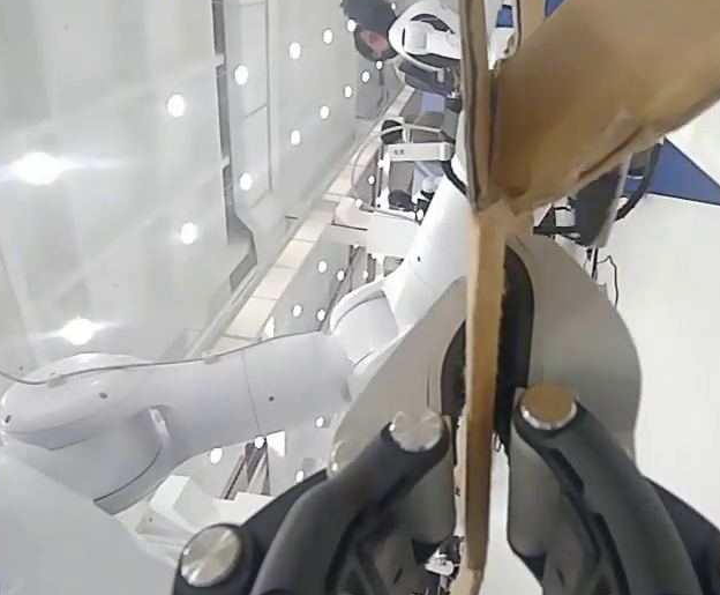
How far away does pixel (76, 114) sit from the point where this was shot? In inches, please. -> 181.2
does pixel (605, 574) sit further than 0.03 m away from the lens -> Yes.
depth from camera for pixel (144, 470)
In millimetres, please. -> 544
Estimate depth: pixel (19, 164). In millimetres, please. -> 4241
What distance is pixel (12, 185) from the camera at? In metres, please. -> 4.215
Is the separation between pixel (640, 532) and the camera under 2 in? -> No.
